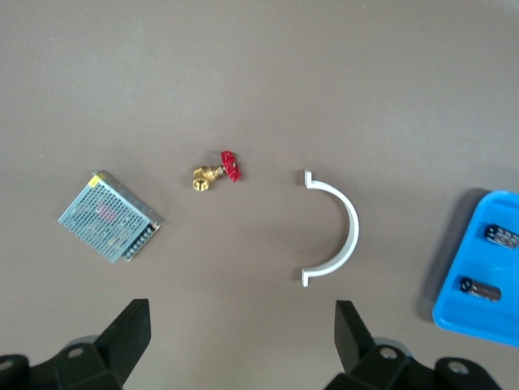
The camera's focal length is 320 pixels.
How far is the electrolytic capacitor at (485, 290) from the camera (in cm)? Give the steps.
True size ≈ 7.3 cm
Edge pixels: (460, 282), (500, 296)
Size in the image = √((500 - 460)² + (296 - 282)²) = 42 px
Depth = focal length × true size / size in the image = 320 × 7.3 / 42 = 55.6 cm
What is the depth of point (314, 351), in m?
0.60
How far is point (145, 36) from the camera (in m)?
0.47
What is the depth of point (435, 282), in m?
0.58
